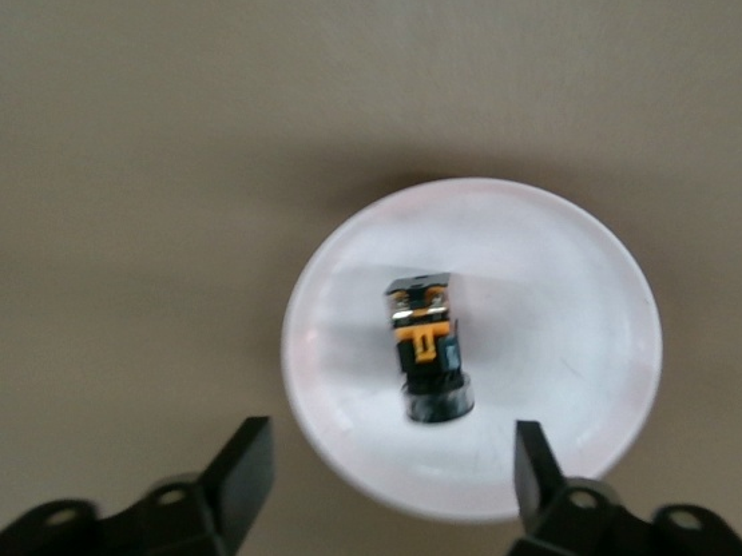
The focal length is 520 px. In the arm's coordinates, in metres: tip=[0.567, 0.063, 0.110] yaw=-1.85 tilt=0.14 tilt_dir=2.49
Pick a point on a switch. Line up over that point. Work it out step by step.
Switch: at (432, 350)
Where the gripper would land: (413, 347)
Error right in the picture ≈ 0.009 m
Error up in the picture ≈ -0.002 m
Picture right, in the arm's axes = (cos(yaw), sin(yaw)) = (cos(-1.85), sin(-1.85)) = (-0.276, -0.961)
Picture up, in the arm's axes = (-sin(yaw), cos(yaw)) = (0.961, -0.276)
Move = error right * picture right + error up * picture up = 0.009 * (-0.276, -0.961) + (-0.002) * (0.961, -0.276) = (-0.004, -0.008) m
New position = tip + move = (0.567, 0.063) + (-0.004, -0.008) = (0.563, 0.055) m
Distance to move = sqrt((-0.004)^2 + (-0.008)^2) = 0.009 m
Lined up before moving (within 0.02 m)? 0.009 < 0.02, so yes
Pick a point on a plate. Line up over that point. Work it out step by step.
Plate: at (575, 332)
Where the gripper would land: (413, 347)
Error right in the picture ≈ 0.080 m
Error up in the picture ≈ -0.005 m (as if seen from straight overhead; perspective puts the point's pixel above the landing spot)
Picture right, in the arm's axes = (cos(yaw), sin(yaw)) = (cos(-1.85), sin(-1.85)) = (-0.276, -0.961)
Picture up, in the arm's axes = (-sin(yaw), cos(yaw)) = (0.961, -0.276)
Move = error right * picture right + error up * picture up = 0.080 * (-0.276, -0.961) + (-0.005) * (0.961, -0.276) = (-0.027, -0.075) m
New position = tip + move = (0.567, 0.063) + (-0.027, -0.075) = (0.540, -0.012) m
Distance to move = sqrt((-0.027)^2 + (-0.075)^2) = 0.080 m
Lined up before moving (within 0.02 m)? 0.080 >= 0.02, so no
